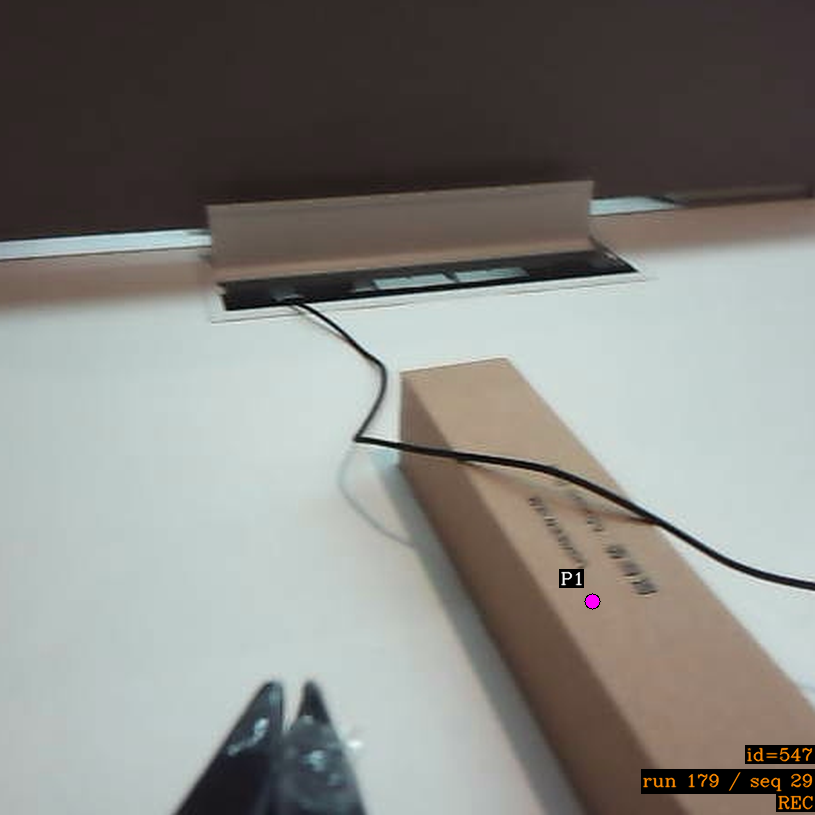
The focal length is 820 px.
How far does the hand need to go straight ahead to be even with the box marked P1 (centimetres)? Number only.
17.5
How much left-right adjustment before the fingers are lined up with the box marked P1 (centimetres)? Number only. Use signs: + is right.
+9.3
